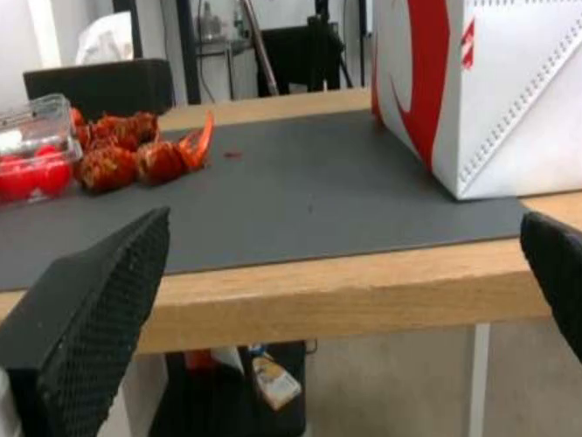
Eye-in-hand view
Q1. What distance is the spot at pixel column 311, row 361 from the camera at?
A1. 1.49 meters

Q2. Pick the farther one: the spot at pixel column 188, row 143 or the spot at pixel column 160, row 391.
A2. the spot at pixel column 160, row 391

Q3. I need the actual distance from the spot at pixel column 262, row 264 to the spot at pixel column 237, row 79, not the on-screen one.
A3. 1.96 meters

Q4. Compare the depth of the spot at pixel column 44, row 246 and the spot at pixel column 262, row 264. Which is farther?
A4. the spot at pixel column 44, row 246

Q5. Using depth, how far is the spot at pixel column 44, row 246 from the spot at pixel column 160, row 391?
A5. 1.10 meters

Q6. Range to the spot at pixel column 237, row 79?
A6. 2.11 meters

Q7. What depth does the camera see the spot at pixel column 227, row 417 at?
A7. 1.23 meters

